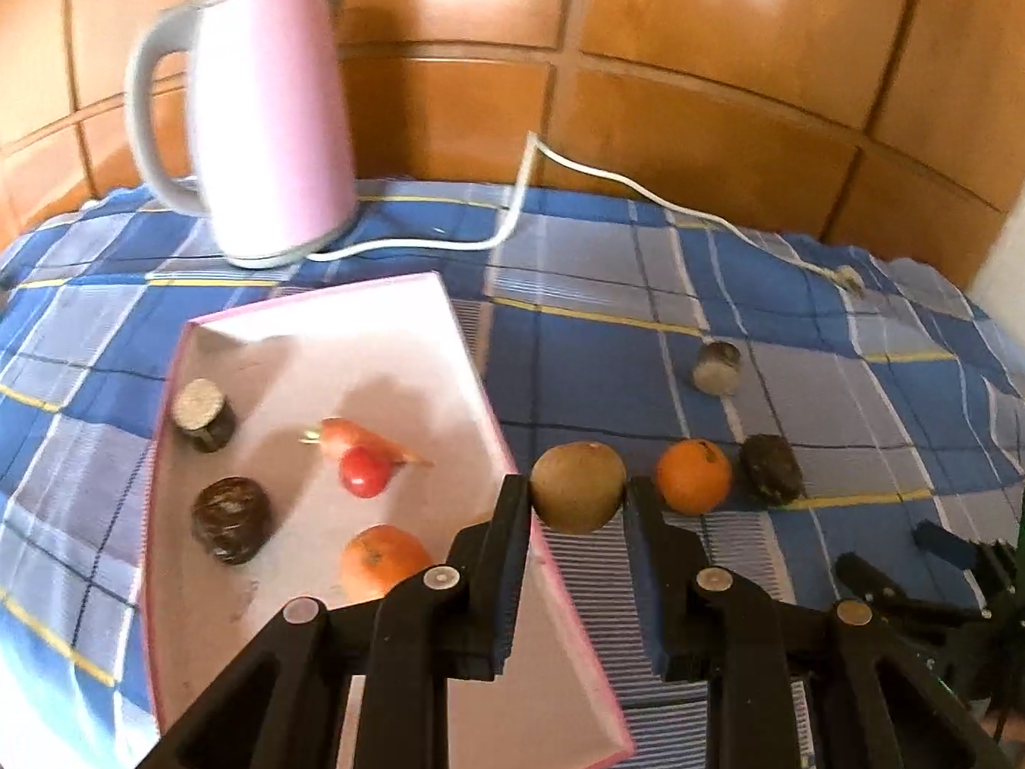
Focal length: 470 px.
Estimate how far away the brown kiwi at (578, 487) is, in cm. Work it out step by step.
Physical span ≈ 2.4 cm
Opposite edges: (578, 442), (578, 534)
Span in the image = 534 − 442 = 92 px
Distance = focal length × physical span / span in the image = 470 × 2.4 / 92 = 12.3 cm
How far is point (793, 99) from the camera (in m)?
0.433
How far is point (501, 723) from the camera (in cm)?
14.7
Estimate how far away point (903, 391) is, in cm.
36.5
